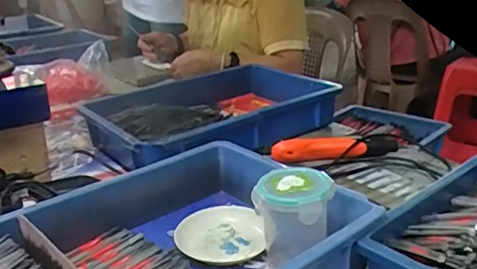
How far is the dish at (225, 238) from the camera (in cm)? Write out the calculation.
Endpoints: (173, 240), (264, 230)
Actual size ≈ 11.0 cm
Size in pixels = √((264 - 173)² + (240 - 230)²) = 92 px
Focal length ≈ 510 px
Distance = focal length × actual size / size in pixels = 510 × 11.0 / 92 = 61.0 cm
